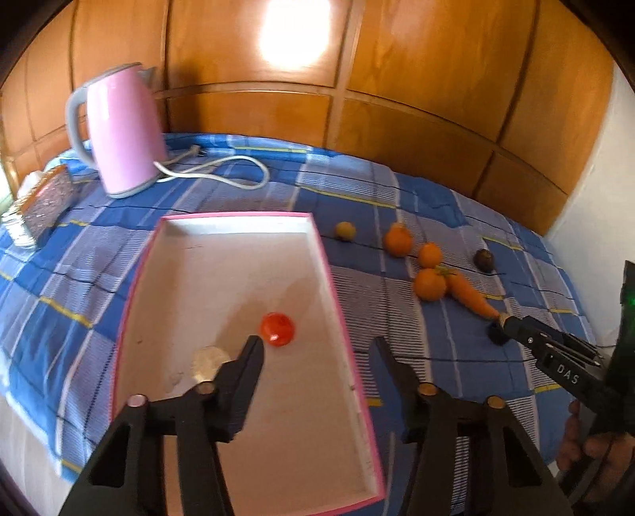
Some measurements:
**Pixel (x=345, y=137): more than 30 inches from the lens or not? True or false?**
False.

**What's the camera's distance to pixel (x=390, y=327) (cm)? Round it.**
Approximately 24 centimetres.

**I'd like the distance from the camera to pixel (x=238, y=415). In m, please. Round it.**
Close to 0.07 metres.

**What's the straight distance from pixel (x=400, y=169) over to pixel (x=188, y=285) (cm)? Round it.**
It's about 49 centimetres.

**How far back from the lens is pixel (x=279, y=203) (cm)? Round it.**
Maybe 35 centimetres.

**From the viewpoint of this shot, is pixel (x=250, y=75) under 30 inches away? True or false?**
True.

